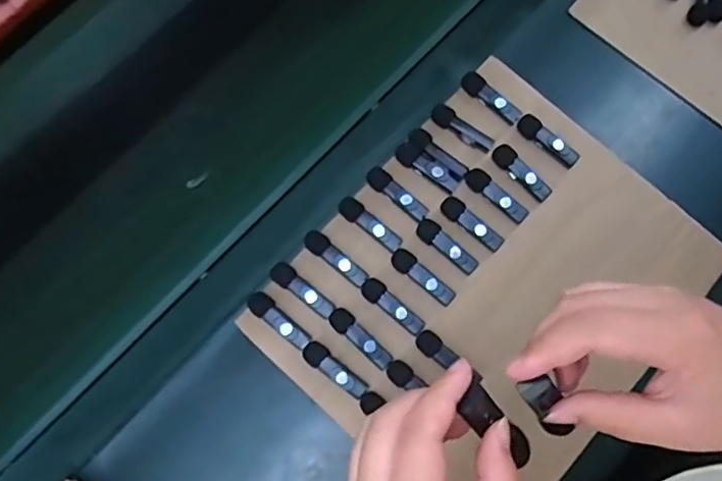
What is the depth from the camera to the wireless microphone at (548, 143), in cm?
56.1
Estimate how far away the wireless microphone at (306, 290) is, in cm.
53.0
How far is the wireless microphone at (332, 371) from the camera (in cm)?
51.8
